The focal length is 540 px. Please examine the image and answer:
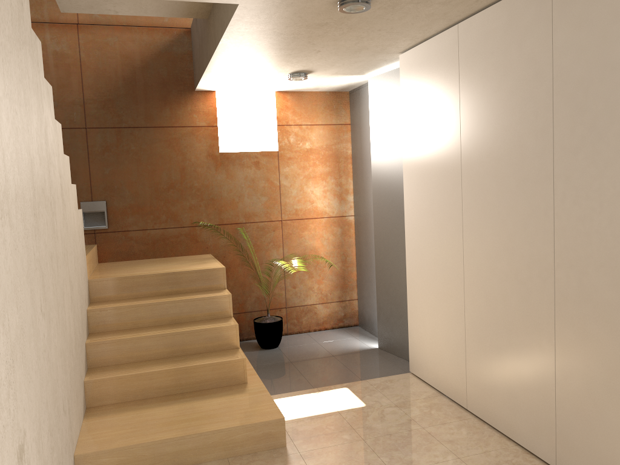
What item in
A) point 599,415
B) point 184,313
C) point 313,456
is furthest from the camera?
point 184,313

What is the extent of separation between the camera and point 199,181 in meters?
5.28

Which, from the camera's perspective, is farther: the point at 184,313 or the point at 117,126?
the point at 117,126

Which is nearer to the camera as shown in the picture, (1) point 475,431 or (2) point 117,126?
(1) point 475,431

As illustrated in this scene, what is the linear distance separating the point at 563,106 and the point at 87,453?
9.79 ft

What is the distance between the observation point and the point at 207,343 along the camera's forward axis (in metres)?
3.90

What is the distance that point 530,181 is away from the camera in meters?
2.80

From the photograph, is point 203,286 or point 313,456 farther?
point 203,286

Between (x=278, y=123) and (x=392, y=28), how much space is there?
2229mm

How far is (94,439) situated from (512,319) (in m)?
2.44

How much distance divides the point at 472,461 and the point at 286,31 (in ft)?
9.00

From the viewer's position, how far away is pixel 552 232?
8.78ft

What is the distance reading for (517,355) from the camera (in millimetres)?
3002

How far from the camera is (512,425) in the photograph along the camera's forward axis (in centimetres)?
309

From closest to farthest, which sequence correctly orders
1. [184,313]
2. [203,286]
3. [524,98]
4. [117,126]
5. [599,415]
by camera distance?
[599,415] → [524,98] → [184,313] → [203,286] → [117,126]

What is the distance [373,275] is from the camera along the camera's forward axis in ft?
17.7

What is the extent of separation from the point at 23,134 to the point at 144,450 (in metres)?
1.78

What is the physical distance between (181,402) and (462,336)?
1877 mm

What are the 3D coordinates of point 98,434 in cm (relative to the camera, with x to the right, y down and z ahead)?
(-121, 115, 306)

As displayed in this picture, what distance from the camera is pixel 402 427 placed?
3.36 meters

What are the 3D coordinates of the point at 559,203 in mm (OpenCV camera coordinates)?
(1218, -143, 2618)

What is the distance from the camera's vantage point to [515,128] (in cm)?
288

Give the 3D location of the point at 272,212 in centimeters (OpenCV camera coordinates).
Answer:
(-39, -20, 551)
